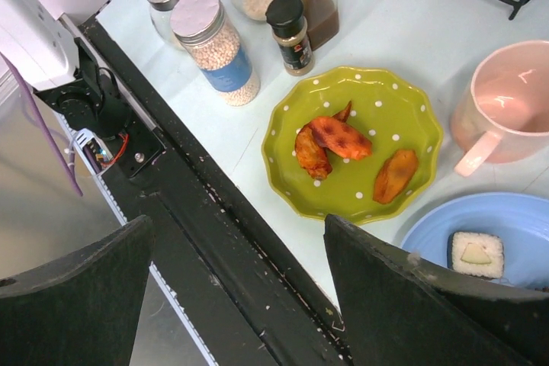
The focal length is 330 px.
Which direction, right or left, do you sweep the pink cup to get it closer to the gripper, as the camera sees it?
left

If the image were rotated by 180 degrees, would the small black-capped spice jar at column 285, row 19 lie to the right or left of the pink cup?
right

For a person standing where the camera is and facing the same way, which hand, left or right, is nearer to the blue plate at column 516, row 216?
right

